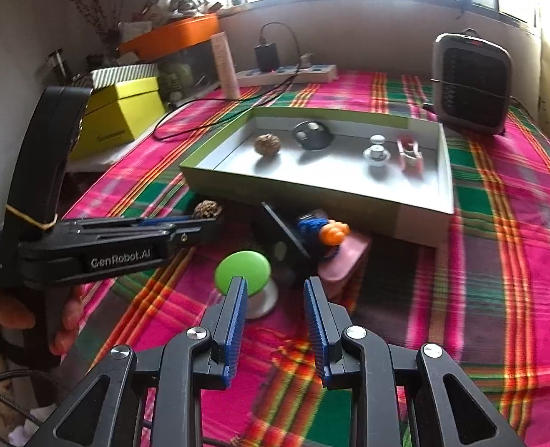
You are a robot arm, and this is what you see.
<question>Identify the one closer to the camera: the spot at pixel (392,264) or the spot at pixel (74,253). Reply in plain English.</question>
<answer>The spot at pixel (74,253) is nearer the lens.</answer>
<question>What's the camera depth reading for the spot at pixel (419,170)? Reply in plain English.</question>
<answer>Looks like 214 millimetres.</answer>
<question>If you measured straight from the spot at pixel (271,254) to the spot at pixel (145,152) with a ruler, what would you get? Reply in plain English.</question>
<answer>Close to 332 millimetres.</answer>
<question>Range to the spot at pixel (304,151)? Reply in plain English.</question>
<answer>Close to 276 millimetres.</answer>
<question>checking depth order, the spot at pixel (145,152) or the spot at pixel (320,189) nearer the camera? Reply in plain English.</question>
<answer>The spot at pixel (320,189) is closest.</answer>
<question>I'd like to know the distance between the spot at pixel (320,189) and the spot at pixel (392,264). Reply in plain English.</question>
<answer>About 73 millimetres apart.</answer>
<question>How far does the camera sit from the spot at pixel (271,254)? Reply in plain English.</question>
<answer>The depth is 174 millimetres.</answer>
